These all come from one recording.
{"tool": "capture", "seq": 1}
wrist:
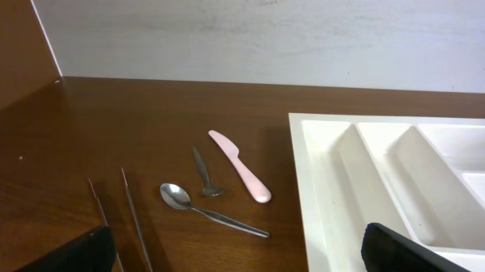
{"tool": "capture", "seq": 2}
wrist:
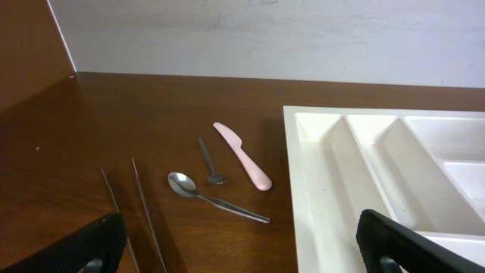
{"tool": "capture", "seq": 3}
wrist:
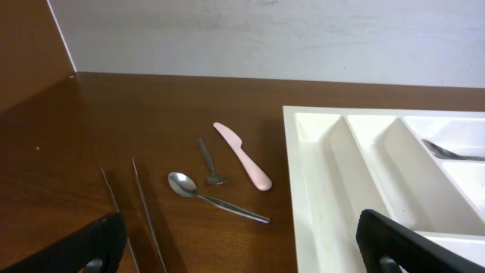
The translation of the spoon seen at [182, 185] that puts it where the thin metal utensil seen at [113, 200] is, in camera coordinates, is 8.3cm left, 1.6cm down and 1.8cm back.
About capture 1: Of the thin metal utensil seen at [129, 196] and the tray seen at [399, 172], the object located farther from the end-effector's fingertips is the tray.
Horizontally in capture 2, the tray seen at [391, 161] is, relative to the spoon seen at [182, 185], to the right.
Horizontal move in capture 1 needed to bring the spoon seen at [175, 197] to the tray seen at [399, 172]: right.
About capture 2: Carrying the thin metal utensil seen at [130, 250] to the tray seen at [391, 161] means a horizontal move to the right in the frame.
